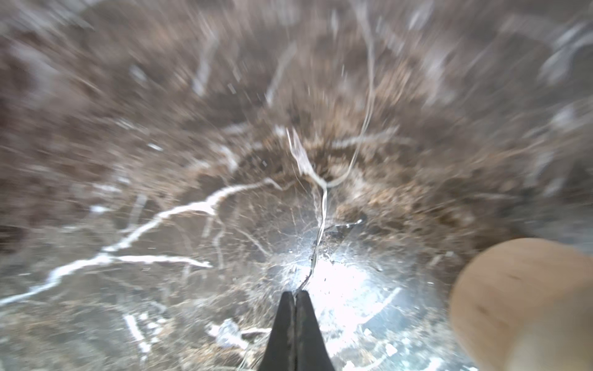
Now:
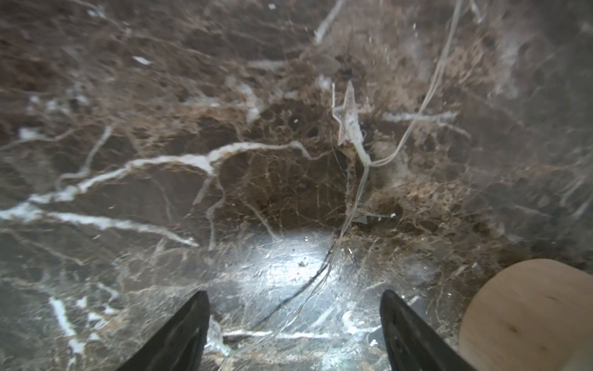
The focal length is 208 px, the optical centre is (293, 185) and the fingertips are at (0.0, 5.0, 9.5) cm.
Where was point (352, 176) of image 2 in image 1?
[317, 196]
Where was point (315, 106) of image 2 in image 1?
[276, 150]
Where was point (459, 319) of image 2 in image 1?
[446, 304]
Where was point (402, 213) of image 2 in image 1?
[368, 218]
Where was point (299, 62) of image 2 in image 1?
[259, 121]
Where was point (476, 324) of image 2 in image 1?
[459, 308]
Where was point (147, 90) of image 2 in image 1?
[162, 166]
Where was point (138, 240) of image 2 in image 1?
[172, 268]
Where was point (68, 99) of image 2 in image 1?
[117, 182]
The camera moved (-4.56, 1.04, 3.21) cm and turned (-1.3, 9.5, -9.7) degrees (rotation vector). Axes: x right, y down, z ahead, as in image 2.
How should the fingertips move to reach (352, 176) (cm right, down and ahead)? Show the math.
Same point in image 1: (317, 196)
Lens distortion: small
With the camera's turn undone = (317, 196) rotated by (1.3, -9.5, 9.7) degrees = (281, 192)
Shift in x = 281 − 352 = -71 px
Pixels from centre = 281 − 293 = -12 px
Depth = (focal length × move right − pixels from centre × move ahead) ÷ shift = (208 × (-4.56) − (-12) × 3.21) ÷ (-71) = (-948.48 − (-38.52)) ÷ (-71) = -909.96 ÷ (-71) = 12.8 cm
Right of the camera = (x − centre x) × depth ÷ focal length = (352 − 293) × 12.8 ÷ 208 = 3.6 cm
Down from the camera = (y − centre y) × depth ÷ focal length = (176 − 185) × 12.8 ÷ 208 = -0.6 cm
Offset = (right, down, depth) − fingertips = (3.6, -0.6, 12.8) − (0.0, 5.0, 9.5) = (3.6, -5.6, 3.3) cm
Between the fingers? no
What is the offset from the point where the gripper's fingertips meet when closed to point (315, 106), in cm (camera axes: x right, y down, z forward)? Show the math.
Same point in image 1: (276, 150)
Lens distortion: small
With the camera's turn undone = (276, 150) rotated by (1.3, -9.5, 9.7) degrees = (247, 139)
Shift in x = 247 − 315 = -68 px
Pixels from centre = 247 − 293 = -46 px
Depth = (focal length × move right − pixels from centre × move ahead) ÷ shift = (208 × (-4.56) − (-46) × 3.21) ÷ (-68) = (-948.48 − (-147.66)) ÷ (-68) = -800.82 ÷ (-68) = 11.8 cm
Right of the camera ≈ 1.2 cm
Down from the camera ≈ -4.2 cm
Offset = (right, down, depth) − fingertips = (1.2, -4.2, 11.8) − (0.0, 5.0, 9.5) = (1.2, -9.2, 2.3) cm
Between the fingers? no
